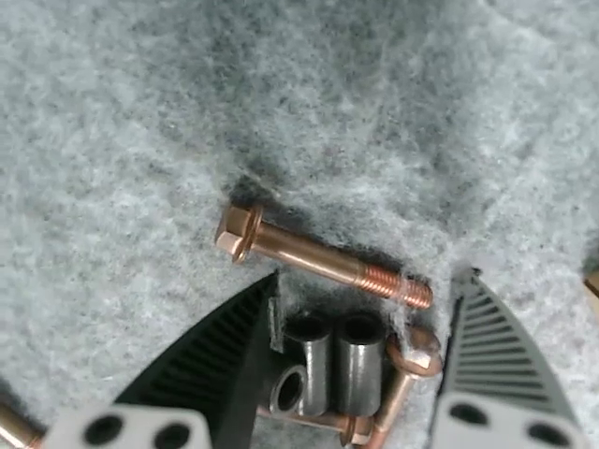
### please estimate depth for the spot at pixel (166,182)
Its depth is about 0.127 meters.

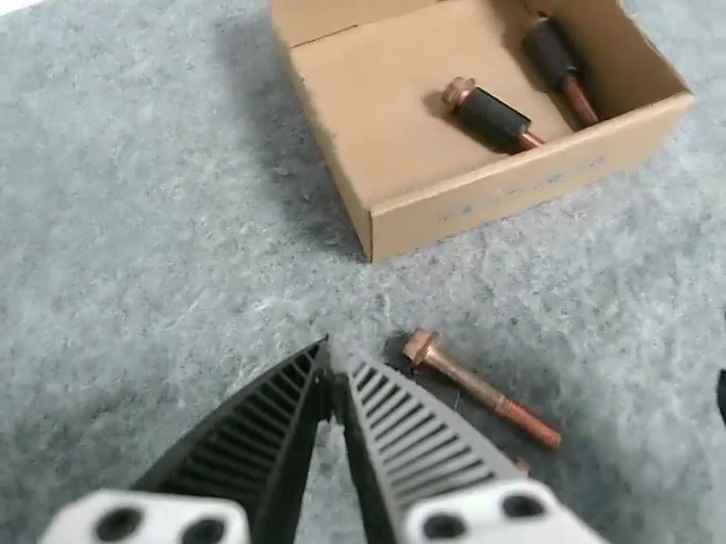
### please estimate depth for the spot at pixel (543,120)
Its depth is about 0.273 meters.

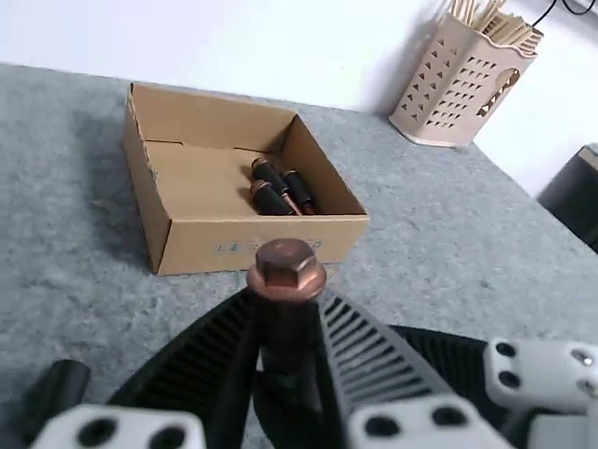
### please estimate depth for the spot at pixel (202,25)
Its depth is about 0.423 meters.

